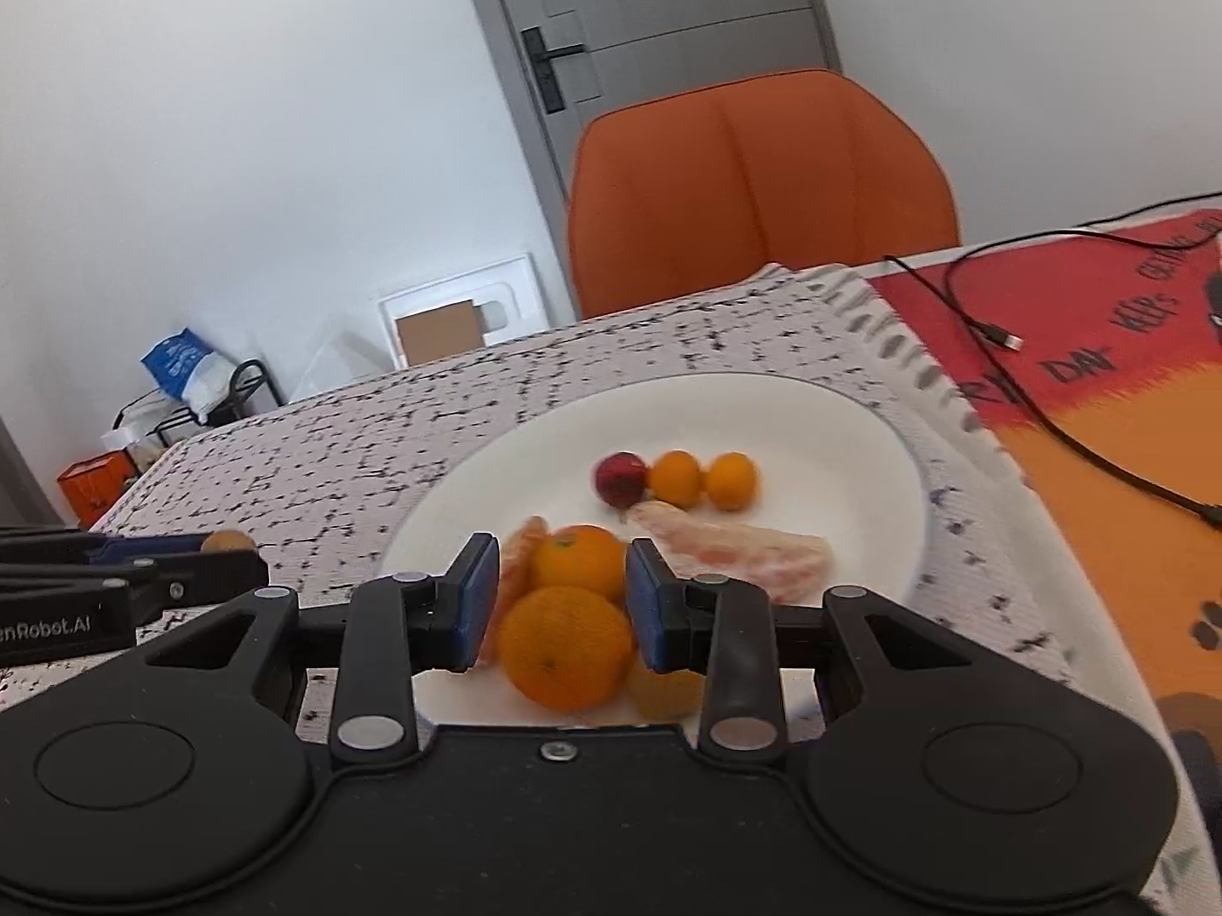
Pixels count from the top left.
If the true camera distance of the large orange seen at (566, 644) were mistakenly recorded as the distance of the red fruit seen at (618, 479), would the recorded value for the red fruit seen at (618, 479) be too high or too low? Too low
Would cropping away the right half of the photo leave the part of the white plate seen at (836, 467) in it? No
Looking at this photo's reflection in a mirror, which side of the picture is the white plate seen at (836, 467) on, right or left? Left
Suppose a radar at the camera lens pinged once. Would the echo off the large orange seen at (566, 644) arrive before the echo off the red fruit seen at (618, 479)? Yes
